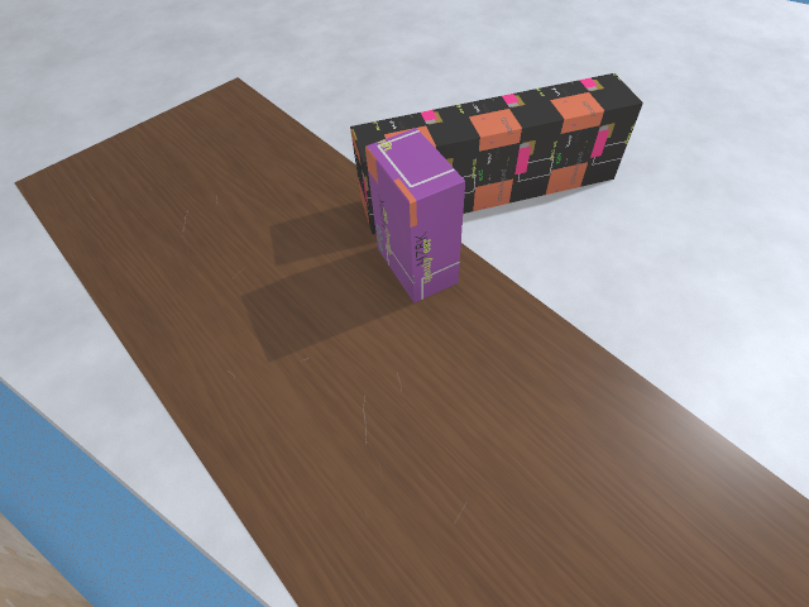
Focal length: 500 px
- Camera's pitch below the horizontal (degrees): 55°
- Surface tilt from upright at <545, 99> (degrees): 90°
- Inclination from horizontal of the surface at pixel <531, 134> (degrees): 90°
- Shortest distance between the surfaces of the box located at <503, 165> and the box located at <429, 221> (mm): 9 millimeters
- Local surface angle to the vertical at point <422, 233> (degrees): 0°
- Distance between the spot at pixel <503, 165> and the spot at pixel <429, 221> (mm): 119 millimeters
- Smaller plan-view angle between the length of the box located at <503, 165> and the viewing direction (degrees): 78°
